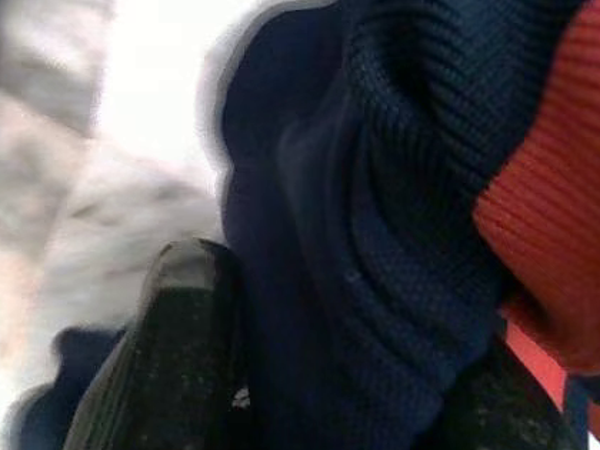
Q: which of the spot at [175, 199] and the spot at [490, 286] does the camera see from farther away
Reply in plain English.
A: Of the pair the spot at [175, 199] and the spot at [490, 286], the one farther out is the spot at [175, 199].
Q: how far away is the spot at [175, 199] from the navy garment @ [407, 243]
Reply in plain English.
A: The segment joining the navy garment @ [407, 243] and the spot at [175, 199] has a length of 644 mm.
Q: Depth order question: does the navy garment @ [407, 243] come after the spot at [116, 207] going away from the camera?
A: No
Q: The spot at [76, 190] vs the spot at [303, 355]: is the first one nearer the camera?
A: No
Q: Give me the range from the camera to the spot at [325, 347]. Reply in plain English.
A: The spot at [325, 347] lies at roughly 62 mm from the camera.
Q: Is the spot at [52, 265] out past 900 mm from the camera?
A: No
